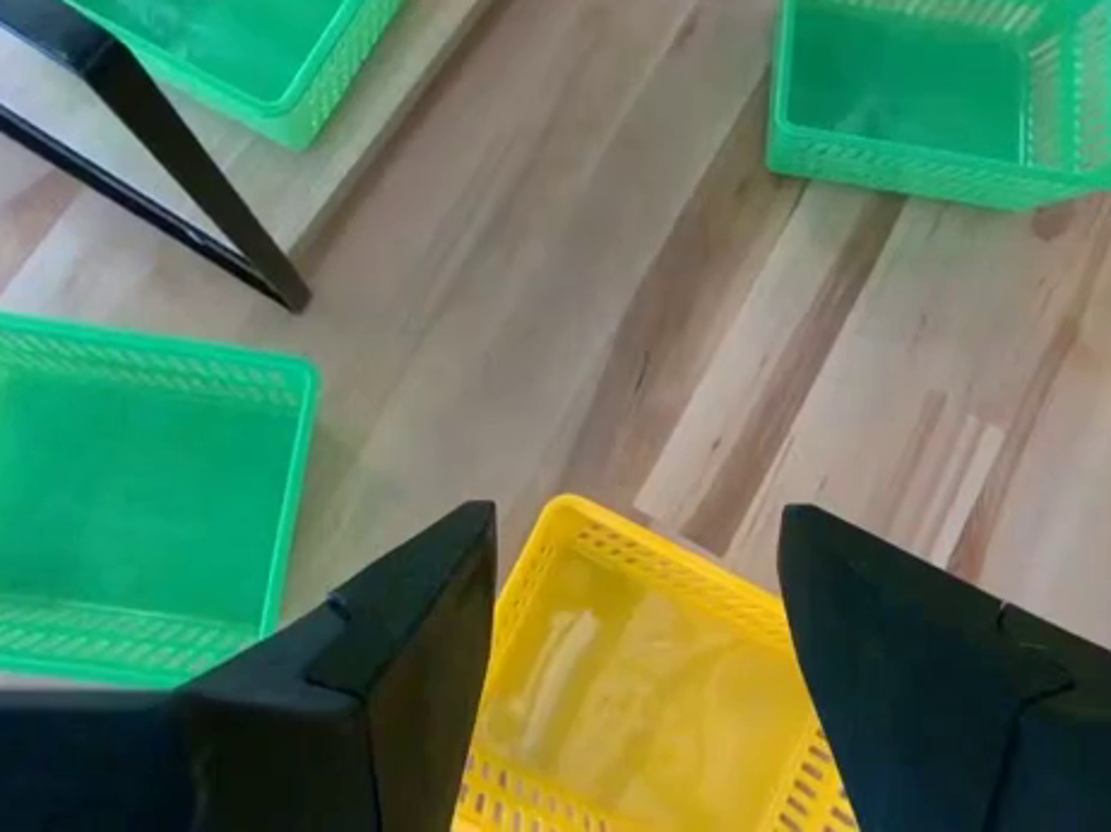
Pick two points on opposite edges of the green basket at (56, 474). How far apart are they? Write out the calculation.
Real size ≈ 11.5 cm
Edges: (27, 672), (79, 325)
Apparent size = √((79 − 27)² + (672 − 325)²) = 351 px
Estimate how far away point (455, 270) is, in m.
0.334
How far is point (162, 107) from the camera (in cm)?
16.9
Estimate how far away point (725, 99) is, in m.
0.358
